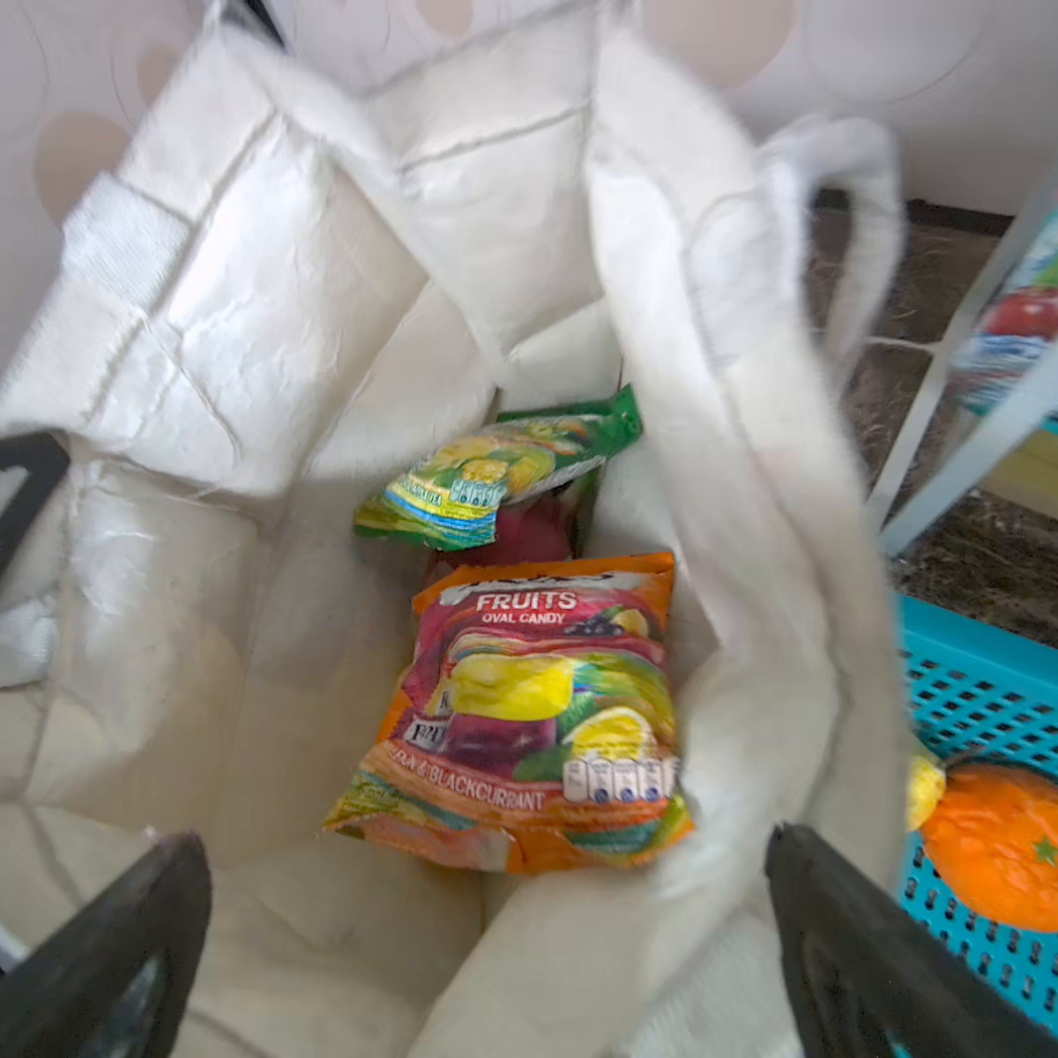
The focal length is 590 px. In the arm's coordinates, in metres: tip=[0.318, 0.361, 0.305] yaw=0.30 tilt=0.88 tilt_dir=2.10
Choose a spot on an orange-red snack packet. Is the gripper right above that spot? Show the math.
Orange-red snack packet: at (532, 715)
Going straight down, the gripper lands at: (569, 820)
Offset right in the image ≈ -0.013 m
Offset up in the image ≈ 0.031 m
Image right, in the arm's axes = (cos(yaw), sin(yaw)) = (cos(0.30), sin(0.30)) = (0.955, 0.296)
Image up, in the arm's axes = (-sin(yaw), cos(yaw)) = (-0.296, 0.955)
Move = offset right · image right + offset up · image up = -0.013 · (0.955, 0.296) + 0.031 · (-0.296, 0.955) = (-0.022, 0.026) m
New position = tip + move = (0.318, 0.361) + (-0.022, 0.026) = (0.296, 0.387) m
Length of the move = √((-0.022)² + 0.026²) = 0.034 m
Lined up (within 0.02 m)? 0.034 ≥ 0.02, so no
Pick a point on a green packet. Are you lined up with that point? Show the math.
Green packet: at (486, 477)
Going straight down, the gripper lands at: (569, 820)
Offset right in the image ≈ -0.042 m
Offset up in the image ≈ 0.145 m
Image right, in the arm's axes = (cos(yaw), sin(yaw)) = (cos(0.30), sin(0.30)) = (0.955, 0.296)
Image up, in the arm's axes = (-sin(yaw), cos(yaw)) = (-0.296, 0.955)
Move = offset right · image right + offset up · image up = -0.042 · (0.955, 0.296) + 0.145 · (-0.296, 0.955) = (-0.083, 0.126) m
New position = tip + move = (0.318, 0.361) + (-0.083, 0.126) = (0.235, 0.487) m
Length of the move = √((-0.083)² + 0.126²) = 0.151 m
Lined up (within 0.02 m)? 0.151 ≥ 0.02, so no
